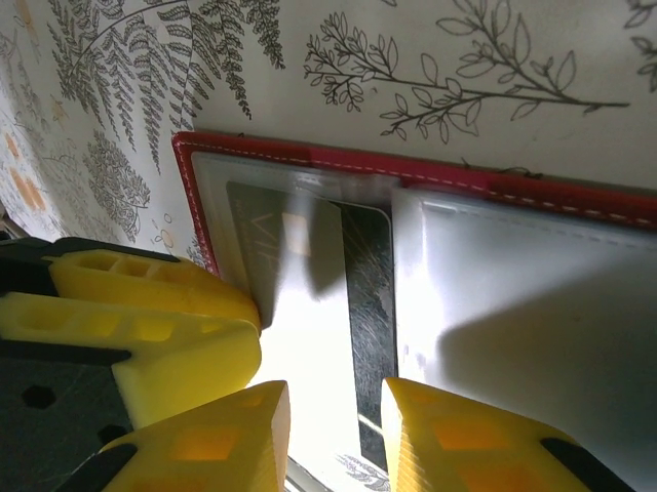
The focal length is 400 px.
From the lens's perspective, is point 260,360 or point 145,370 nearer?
point 145,370

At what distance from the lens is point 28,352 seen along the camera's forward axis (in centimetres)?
8.1

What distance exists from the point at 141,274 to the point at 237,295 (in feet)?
0.108

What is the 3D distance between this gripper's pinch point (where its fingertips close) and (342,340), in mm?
27

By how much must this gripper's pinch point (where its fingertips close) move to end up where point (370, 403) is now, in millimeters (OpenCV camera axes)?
(11, 14, 32)

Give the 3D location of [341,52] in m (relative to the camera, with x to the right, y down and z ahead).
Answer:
(0.002, -0.039, 0.080)

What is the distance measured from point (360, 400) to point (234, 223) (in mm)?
70

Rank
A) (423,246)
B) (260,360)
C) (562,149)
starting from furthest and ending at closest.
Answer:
(260,360) > (423,246) > (562,149)

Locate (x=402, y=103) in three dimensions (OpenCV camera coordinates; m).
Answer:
(0.014, -0.027, 0.076)

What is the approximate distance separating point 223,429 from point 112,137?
0.152 m

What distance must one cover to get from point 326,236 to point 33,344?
2.70 inches

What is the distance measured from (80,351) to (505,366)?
0.090 m

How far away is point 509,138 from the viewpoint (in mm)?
66

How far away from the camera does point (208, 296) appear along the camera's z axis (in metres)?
0.128

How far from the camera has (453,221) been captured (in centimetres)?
7.7

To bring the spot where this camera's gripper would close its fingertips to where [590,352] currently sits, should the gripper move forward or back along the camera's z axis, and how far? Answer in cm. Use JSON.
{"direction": "back", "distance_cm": 2.3}

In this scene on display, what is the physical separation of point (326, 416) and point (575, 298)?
0.350 ft

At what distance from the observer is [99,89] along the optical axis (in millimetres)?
162

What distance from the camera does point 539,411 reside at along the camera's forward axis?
8.3cm

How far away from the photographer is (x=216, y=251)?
14.5 centimetres

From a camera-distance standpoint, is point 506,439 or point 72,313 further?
point 72,313

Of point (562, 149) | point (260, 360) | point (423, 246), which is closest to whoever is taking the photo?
point (562, 149)

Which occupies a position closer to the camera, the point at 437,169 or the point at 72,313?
the point at 437,169

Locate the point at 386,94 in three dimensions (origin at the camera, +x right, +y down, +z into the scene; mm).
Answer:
(11, -29, 78)

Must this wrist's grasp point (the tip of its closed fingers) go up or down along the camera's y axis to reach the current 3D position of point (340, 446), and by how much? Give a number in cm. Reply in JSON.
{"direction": "down", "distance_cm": 4.1}

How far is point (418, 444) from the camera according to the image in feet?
0.205

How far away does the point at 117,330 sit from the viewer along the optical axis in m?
0.096
